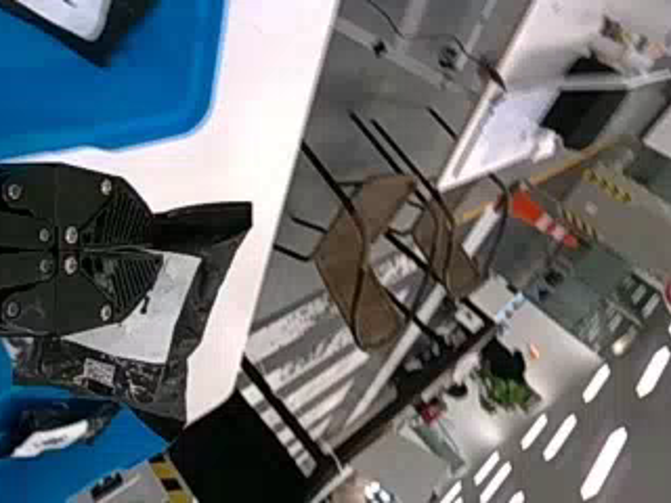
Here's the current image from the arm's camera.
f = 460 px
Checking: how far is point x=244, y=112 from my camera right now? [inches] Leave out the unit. 17.6
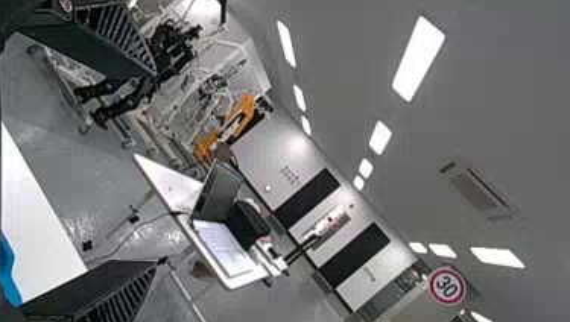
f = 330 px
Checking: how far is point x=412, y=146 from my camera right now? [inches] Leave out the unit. 179.3
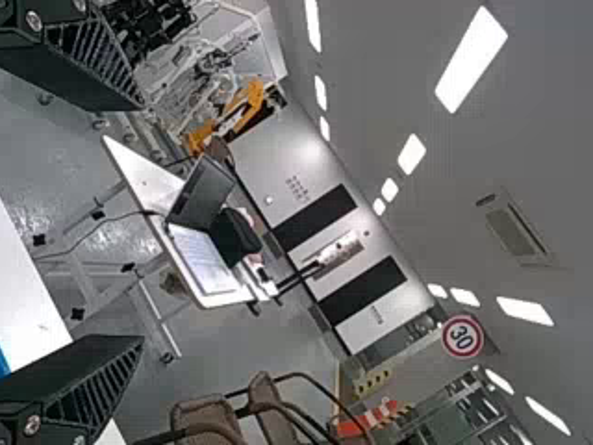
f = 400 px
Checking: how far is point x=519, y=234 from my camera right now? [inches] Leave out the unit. 151.7
